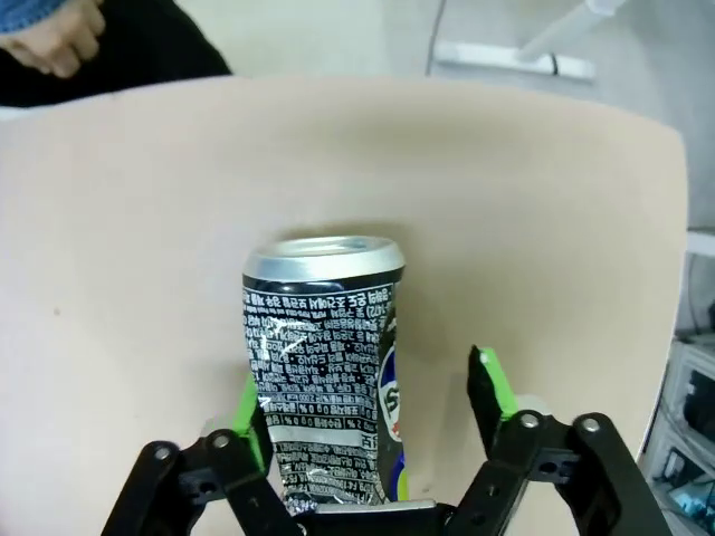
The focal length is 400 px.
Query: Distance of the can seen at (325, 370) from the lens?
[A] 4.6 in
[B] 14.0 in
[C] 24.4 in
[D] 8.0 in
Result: [A] 4.6 in
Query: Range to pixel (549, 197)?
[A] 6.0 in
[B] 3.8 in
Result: [A] 6.0 in
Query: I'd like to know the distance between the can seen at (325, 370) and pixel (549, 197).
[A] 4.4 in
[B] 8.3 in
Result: [A] 4.4 in
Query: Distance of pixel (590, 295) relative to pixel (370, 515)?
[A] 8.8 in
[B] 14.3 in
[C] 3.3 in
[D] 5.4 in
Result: [D] 5.4 in
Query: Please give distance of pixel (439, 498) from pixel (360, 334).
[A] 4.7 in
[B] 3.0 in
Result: [A] 4.7 in
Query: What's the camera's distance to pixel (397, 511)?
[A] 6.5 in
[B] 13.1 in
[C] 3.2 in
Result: [C] 3.2 in
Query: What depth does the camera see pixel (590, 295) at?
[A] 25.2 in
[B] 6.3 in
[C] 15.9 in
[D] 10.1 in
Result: [B] 6.3 in
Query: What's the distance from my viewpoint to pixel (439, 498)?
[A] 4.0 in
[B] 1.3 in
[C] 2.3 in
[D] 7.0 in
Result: [D] 7.0 in
